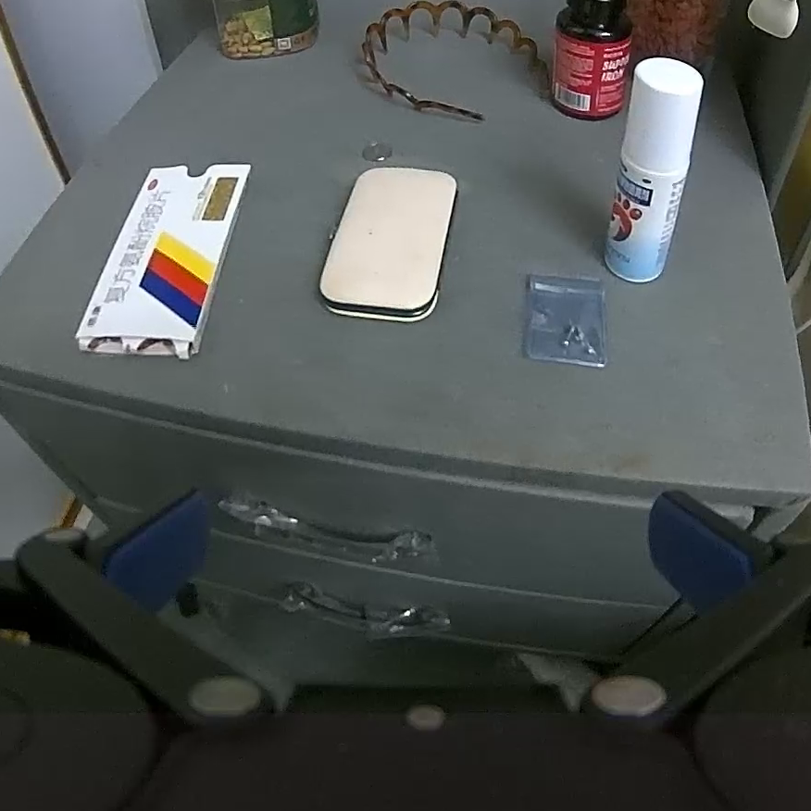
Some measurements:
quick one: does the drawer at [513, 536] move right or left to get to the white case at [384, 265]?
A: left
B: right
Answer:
A
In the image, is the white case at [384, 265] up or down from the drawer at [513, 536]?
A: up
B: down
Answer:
A
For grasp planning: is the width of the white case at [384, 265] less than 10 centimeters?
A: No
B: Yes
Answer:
B
